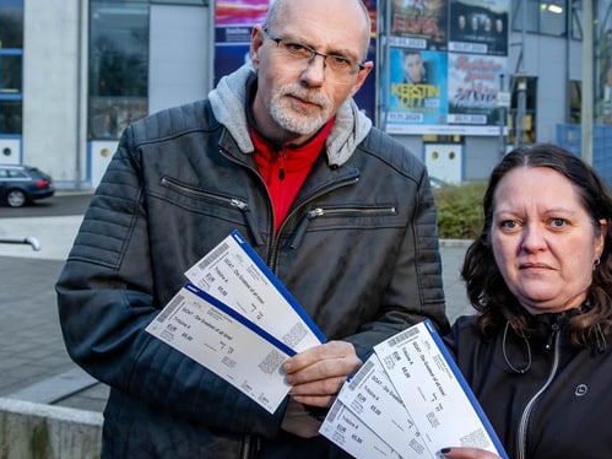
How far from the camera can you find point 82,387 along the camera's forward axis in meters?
5.59

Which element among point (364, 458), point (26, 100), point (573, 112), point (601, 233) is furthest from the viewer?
point (573, 112)

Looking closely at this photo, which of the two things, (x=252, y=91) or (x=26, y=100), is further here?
(x=26, y=100)

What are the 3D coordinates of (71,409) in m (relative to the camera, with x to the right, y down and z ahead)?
(-1.31, 1.00, 4.51)

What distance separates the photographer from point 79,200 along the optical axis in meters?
28.3

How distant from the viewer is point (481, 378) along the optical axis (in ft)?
5.88

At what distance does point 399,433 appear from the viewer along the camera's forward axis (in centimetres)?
148

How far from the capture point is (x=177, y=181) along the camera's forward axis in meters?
1.95

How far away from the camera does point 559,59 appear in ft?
130

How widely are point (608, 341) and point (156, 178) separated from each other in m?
1.13

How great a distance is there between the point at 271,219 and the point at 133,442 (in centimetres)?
65

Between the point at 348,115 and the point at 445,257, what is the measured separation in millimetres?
11043

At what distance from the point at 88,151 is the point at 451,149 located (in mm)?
16544

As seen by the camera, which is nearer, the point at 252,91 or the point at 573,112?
the point at 252,91

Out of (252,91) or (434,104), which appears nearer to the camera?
(252,91)

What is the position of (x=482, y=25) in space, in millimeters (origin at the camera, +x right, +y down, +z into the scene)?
(8723, -10081, 37387)

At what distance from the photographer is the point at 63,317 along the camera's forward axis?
1.91 m

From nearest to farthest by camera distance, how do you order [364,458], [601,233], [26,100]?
[364,458]
[601,233]
[26,100]

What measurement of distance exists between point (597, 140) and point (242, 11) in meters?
19.0

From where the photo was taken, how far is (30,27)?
33.0 metres

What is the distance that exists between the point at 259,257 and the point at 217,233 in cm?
22

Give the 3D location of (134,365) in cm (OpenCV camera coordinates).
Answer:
(-39, 31, 182)

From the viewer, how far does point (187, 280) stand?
1773 mm
